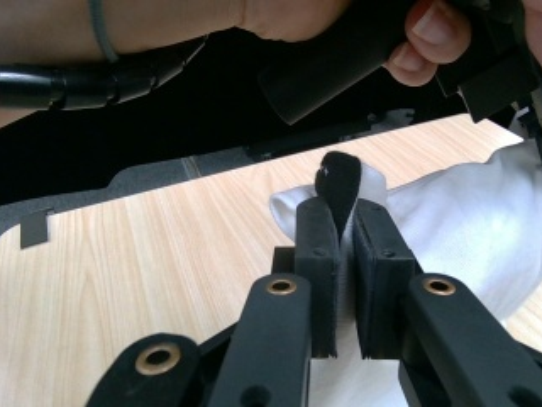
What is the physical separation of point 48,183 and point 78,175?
0.278ft

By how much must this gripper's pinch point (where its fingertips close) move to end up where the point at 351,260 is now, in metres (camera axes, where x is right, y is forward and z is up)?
(0.003, -0.016, -0.008)

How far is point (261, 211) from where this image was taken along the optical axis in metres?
0.360

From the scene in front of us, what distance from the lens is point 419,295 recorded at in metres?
0.066

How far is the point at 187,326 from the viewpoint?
26.7 centimetres

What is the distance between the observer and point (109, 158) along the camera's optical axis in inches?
47.77

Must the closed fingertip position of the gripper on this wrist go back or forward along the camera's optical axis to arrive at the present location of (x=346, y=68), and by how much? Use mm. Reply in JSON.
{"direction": "forward", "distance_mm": 22}

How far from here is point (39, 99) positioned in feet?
0.312

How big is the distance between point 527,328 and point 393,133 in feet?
0.948

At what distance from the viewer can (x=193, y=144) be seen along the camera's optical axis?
4.361ft

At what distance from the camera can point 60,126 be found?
3.559 feet

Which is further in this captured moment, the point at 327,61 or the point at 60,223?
the point at 60,223

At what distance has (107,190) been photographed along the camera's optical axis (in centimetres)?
141.4

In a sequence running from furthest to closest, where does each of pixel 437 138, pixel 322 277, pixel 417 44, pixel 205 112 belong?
pixel 205 112 > pixel 437 138 > pixel 417 44 > pixel 322 277

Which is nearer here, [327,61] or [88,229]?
[327,61]

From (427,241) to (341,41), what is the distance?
0.090 m

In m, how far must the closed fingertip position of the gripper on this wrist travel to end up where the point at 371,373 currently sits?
0.050

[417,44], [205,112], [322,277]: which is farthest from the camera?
[205,112]

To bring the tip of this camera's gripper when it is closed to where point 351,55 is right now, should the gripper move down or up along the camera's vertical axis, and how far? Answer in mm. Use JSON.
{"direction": "up", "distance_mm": 60}

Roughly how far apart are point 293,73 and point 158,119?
116.0 centimetres

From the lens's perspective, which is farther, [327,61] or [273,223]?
[273,223]

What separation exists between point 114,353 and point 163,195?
0.167 m

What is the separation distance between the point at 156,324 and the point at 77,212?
160 mm

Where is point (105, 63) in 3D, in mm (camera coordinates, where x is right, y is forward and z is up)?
(-45, 105, 39)

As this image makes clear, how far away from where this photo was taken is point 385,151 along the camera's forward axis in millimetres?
441

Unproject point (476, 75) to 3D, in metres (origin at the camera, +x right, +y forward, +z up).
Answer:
(0.078, 0.133, 0.049)

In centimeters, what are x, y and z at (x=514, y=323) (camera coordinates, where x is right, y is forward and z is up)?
(17.9, 25.6, -8.8)
